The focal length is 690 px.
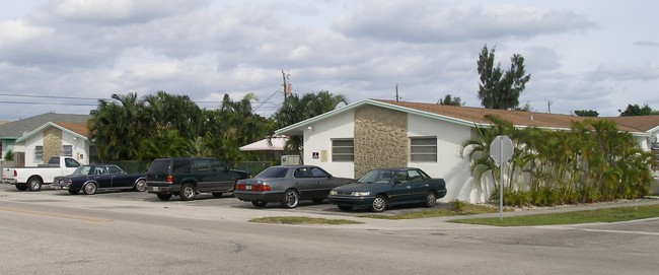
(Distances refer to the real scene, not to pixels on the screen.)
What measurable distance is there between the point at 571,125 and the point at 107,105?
88.6 feet

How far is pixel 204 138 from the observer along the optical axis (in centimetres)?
4128

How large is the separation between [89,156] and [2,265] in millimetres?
36076

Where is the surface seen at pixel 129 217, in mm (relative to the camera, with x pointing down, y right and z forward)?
(2325, -5812, 20000)

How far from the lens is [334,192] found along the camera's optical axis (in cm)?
2211

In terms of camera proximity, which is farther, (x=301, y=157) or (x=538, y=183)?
(x=301, y=157)

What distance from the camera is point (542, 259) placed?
38.0 ft

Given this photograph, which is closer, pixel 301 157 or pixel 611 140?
pixel 611 140

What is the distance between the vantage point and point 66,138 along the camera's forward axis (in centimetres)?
4666

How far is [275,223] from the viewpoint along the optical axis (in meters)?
18.7

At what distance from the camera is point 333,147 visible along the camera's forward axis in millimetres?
29438

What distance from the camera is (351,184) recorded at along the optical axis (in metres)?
22.8

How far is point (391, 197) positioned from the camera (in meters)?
22.1

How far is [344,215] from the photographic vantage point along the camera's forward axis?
69.8 feet

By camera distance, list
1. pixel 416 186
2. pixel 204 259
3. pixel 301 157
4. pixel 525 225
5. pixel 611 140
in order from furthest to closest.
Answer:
1. pixel 301 157
2. pixel 611 140
3. pixel 416 186
4. pixel 525 225
5. pixel 204 259

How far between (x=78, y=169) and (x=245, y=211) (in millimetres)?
14594

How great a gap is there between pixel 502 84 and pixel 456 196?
30638mm

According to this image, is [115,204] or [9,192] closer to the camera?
[115,204]

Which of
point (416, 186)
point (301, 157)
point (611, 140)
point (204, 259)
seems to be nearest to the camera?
point (204, 259)

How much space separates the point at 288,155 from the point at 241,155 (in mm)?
8747

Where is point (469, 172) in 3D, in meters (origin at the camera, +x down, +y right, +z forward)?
(1.22, 4.98, 24.45)

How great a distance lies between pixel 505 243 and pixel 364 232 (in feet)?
11.6

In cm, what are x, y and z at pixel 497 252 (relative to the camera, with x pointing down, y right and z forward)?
(208, 305, 1253)
